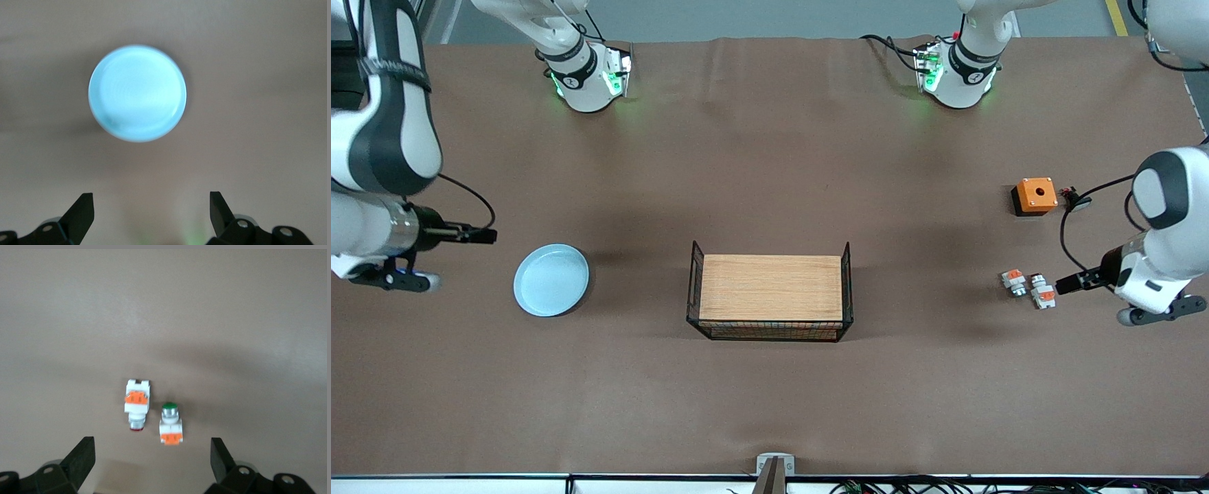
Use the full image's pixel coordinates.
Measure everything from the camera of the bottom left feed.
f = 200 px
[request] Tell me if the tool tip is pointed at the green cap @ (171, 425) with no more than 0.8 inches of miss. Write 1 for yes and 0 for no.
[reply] 0
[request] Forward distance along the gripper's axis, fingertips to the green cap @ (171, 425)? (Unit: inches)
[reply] 6.0 inches.
